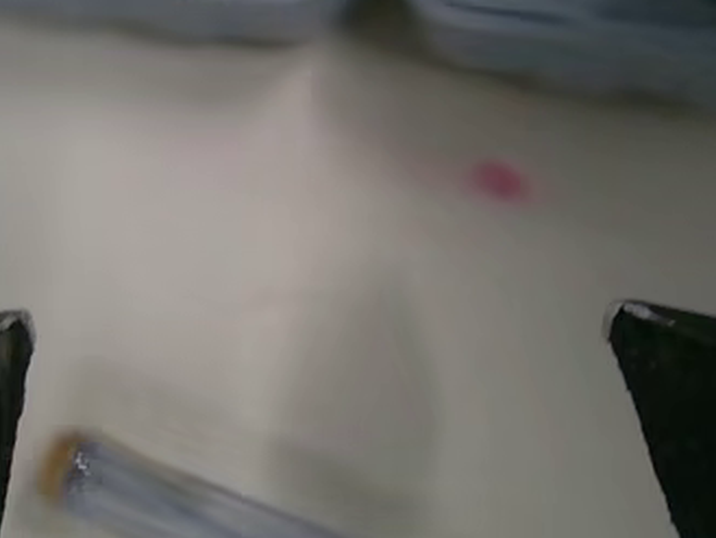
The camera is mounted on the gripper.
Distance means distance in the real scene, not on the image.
The distance from point 664,329 to point 231,99 is 0.094 metres.
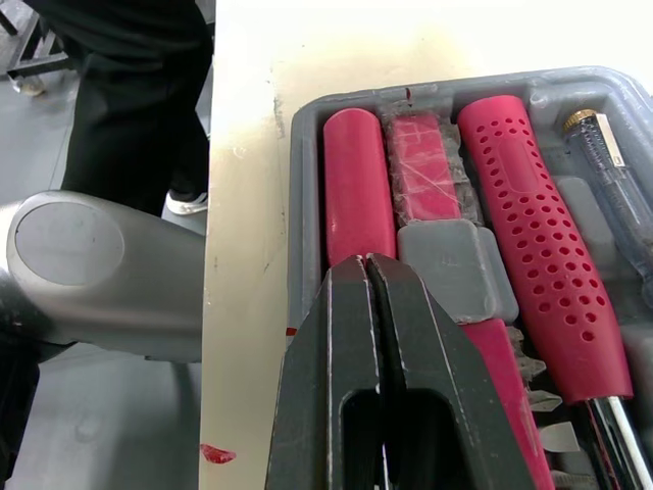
The distance from the perforated red handle located at 520,204 to the smooth red handle located at 358,174 is 0.048 metres.
